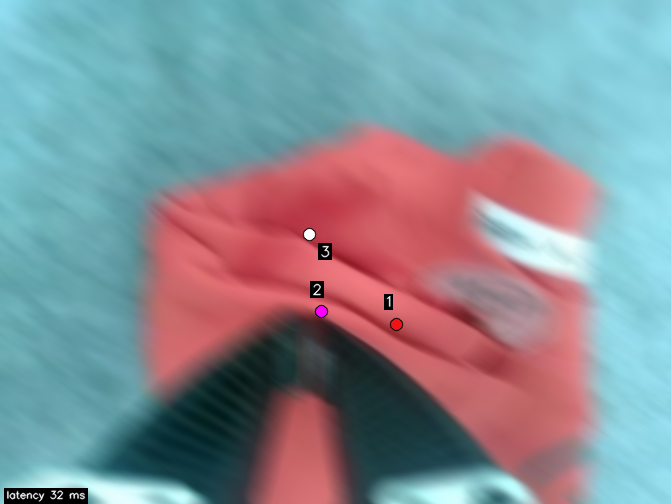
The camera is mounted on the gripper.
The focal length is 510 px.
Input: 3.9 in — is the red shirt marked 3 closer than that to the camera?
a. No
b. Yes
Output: a
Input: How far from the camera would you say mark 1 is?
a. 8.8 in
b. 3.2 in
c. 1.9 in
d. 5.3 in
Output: d
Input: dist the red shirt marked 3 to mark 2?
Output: 0.8 in
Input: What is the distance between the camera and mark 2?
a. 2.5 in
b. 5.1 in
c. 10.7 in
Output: b
